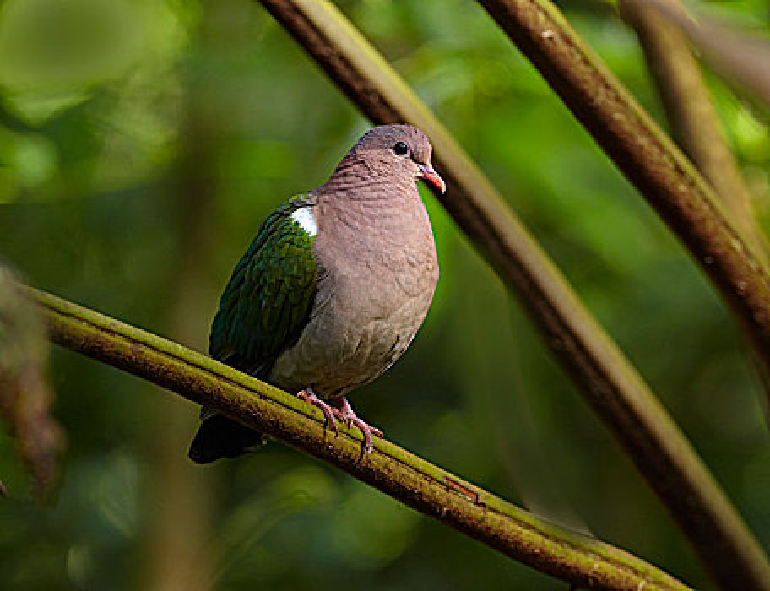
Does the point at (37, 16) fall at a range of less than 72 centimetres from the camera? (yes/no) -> no
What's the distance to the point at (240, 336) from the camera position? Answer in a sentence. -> The image puts the point at (240, 336) at a depth of 94.5 centimetres.
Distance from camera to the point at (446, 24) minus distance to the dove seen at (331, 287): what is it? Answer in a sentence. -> The point at (446, 24) sits deeper in the scene than the dove seen at (331, 287), by 21.0 centimetres.
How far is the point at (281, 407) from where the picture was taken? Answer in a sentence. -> Relative to the camera, the point at (281, 407) sits at a depth of 73.7 centimetres.
